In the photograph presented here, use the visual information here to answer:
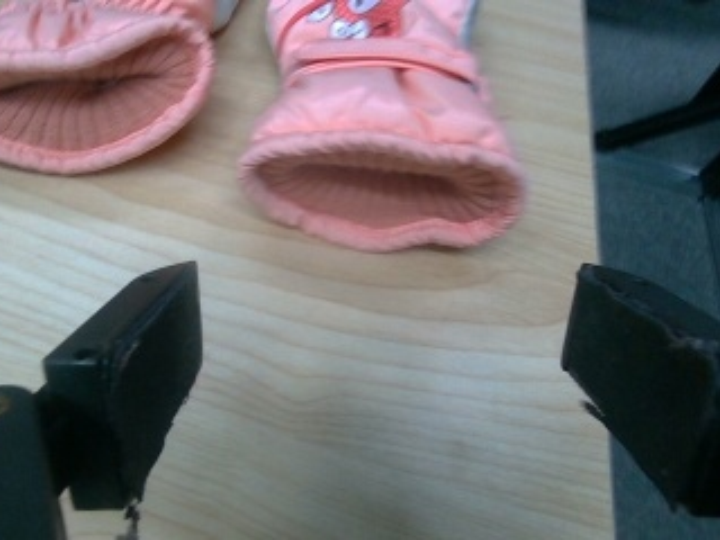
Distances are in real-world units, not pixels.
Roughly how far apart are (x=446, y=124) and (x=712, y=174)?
4.261ft

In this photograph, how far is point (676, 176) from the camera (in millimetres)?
1197

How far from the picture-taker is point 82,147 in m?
0.179

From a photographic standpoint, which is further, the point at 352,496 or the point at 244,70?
the point at 244,70

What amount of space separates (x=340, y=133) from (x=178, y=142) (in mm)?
93

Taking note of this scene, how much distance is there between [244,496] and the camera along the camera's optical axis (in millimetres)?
135

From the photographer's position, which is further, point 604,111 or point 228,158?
point 604,111

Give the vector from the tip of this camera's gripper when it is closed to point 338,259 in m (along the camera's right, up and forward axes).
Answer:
(-0.011, 0.010, 0.072)

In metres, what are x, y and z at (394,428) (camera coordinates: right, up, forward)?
(0.011, -0.049, 0.152)

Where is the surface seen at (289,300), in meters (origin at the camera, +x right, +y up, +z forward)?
(-0.025, -0.011, 0.171)

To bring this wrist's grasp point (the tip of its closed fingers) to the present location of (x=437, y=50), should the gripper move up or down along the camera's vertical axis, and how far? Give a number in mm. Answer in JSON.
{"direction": "up", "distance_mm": 85}

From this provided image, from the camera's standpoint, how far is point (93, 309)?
0.515ft

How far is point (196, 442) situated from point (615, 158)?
129.7 centimetres

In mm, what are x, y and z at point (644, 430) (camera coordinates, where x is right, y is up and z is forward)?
(44, -25, 78)

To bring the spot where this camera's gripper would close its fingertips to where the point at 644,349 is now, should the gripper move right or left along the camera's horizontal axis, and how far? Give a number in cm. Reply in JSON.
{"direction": "right", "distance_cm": 4.1}

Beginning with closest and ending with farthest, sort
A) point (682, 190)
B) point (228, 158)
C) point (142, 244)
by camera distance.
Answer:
point (142, 244)
point (228, 158)
point (682, 190)

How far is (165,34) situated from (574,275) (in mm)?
178

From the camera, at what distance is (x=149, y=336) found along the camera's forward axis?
0.241ft

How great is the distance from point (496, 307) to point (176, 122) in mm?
137

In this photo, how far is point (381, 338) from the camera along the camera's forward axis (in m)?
0.169

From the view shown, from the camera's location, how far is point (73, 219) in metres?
0.175

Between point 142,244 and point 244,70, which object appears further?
point 244,70

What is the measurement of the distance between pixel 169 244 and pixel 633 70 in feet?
5.230

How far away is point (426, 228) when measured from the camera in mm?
181

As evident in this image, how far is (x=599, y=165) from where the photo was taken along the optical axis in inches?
46.59

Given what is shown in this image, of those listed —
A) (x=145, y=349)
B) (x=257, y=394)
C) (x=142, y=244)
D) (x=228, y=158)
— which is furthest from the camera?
(x=228, y=158)

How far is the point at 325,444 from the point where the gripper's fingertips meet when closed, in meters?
0.058
